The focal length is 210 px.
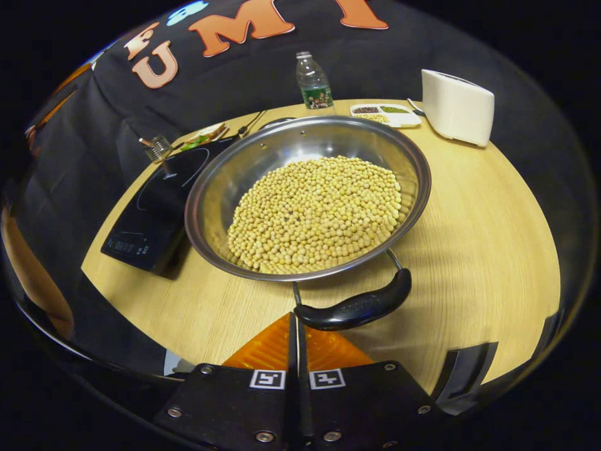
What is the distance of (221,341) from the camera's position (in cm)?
16.3

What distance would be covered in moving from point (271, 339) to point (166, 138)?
1.055 meters

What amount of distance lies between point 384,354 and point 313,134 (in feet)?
0.977

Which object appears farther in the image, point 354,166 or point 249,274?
point 354,166

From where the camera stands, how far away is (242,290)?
19.8cm

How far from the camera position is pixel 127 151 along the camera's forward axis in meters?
0.684

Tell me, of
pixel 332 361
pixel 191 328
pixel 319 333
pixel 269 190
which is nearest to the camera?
pixel 332 361

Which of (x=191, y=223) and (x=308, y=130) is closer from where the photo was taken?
(x=191, y=223)

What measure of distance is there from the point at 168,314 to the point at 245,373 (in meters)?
0.210

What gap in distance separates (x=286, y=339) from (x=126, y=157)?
1166 mm

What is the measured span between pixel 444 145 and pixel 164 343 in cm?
53.3

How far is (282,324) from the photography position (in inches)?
4.56

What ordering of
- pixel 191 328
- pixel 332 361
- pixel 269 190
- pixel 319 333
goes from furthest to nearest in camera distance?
pixel 269 190 > pixel 191 328 > pixel 319 333 > pixel 332 361

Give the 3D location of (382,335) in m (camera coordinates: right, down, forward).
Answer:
(0.068, 0.098, 0.135)

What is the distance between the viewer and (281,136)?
0.270 m

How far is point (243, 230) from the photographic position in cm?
22.0

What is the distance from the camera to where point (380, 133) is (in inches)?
8.22

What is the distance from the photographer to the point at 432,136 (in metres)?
0.292

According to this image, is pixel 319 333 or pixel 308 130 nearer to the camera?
pixel 319 333

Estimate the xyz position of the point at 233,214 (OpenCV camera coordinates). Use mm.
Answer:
(-82, -17, 243)

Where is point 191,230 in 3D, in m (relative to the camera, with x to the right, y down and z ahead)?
(-0.105, 0.003, 0.180)

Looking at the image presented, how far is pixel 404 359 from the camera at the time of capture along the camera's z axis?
115 mm

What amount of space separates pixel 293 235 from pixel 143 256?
200 mm
